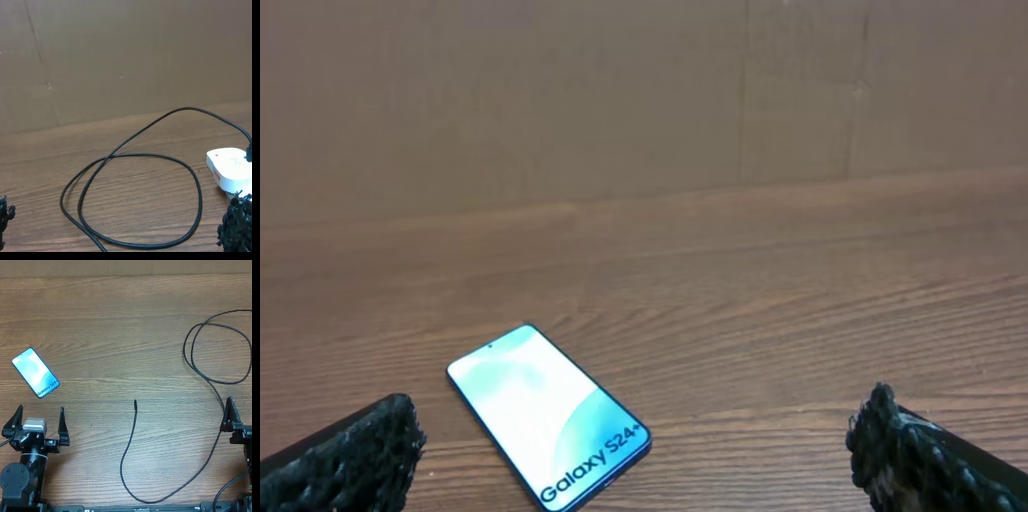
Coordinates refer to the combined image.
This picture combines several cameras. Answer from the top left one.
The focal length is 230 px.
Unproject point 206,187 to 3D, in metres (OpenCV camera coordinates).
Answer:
(0.125, 0.095, 0.355)

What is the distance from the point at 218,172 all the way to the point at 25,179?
0.346 m

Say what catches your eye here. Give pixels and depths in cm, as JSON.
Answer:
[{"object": "strip", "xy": [243, 168], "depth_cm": 30.2}]

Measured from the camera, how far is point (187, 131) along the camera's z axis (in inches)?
20.27

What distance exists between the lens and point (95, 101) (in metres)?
0.620

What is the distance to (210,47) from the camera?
571 millimetres

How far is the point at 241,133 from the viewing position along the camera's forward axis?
47.4cm

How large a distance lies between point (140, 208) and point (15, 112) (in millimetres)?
465

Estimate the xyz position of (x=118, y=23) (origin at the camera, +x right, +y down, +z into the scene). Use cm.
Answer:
(-1.8, -24.5, 54.0)

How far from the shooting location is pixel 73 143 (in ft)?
1.763

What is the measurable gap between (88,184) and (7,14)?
0.442 m

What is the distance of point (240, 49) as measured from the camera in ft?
1.887

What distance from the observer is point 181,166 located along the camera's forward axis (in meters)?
0.410

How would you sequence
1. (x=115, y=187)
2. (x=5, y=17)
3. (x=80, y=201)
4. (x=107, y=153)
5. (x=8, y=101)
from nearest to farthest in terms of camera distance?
(x=80, y=201), (x=115, y=187), (x=107, y=153), (x=5, y=17), (x=8, y=101)

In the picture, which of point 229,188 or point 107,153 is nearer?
point 229,188

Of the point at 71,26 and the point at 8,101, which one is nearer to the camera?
the point at 71,26

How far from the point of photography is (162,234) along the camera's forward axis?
29.1 cm

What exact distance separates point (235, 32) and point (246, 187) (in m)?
0.419
